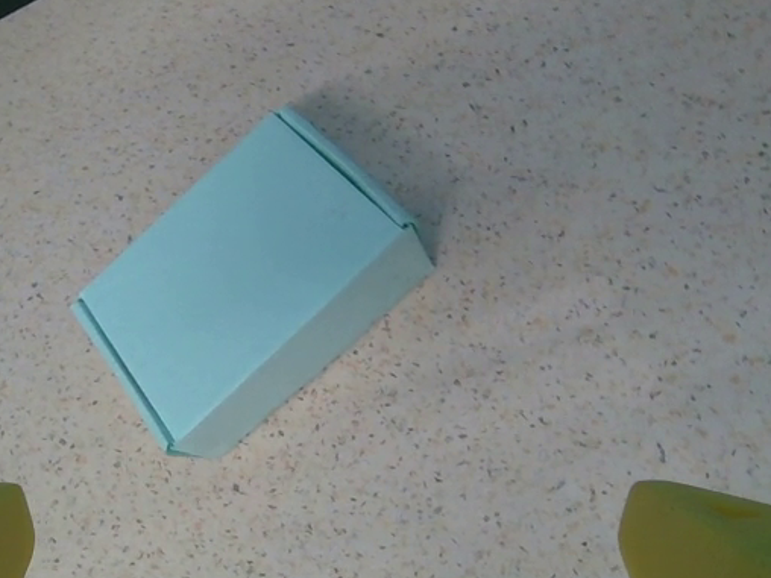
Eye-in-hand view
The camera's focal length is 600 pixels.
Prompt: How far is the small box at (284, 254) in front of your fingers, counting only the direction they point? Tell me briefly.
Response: 0.191 metres forward.

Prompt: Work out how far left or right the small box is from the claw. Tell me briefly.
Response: Best guess: 0.017 metres to the left.

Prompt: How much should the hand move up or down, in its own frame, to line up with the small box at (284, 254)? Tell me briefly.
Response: You'd move 0.036 metres down.

